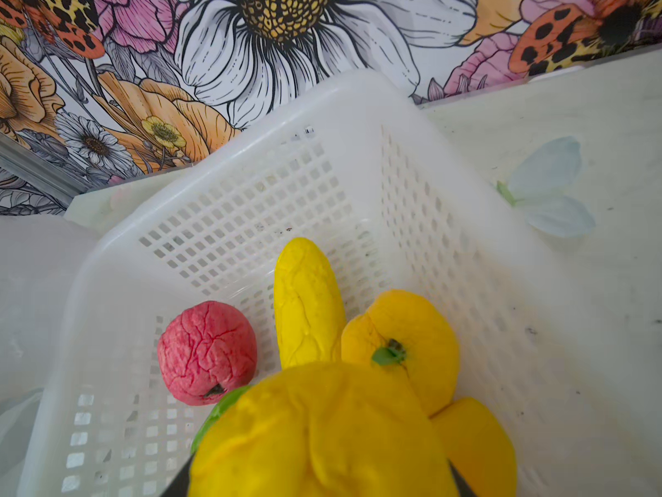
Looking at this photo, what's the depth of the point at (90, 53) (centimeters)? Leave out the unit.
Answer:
34
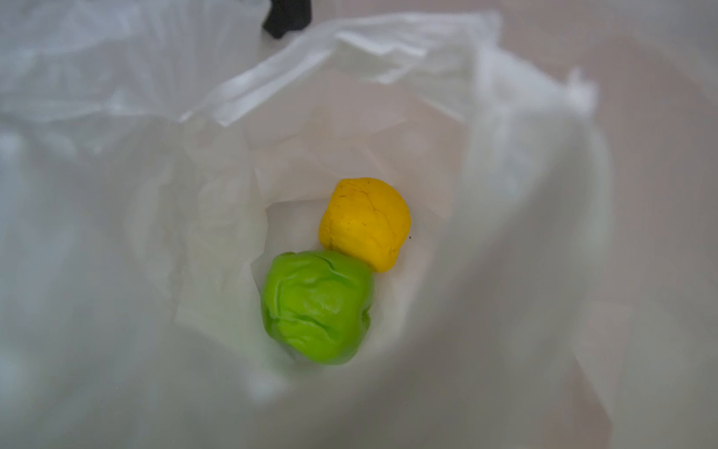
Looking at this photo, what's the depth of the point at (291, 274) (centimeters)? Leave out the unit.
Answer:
18
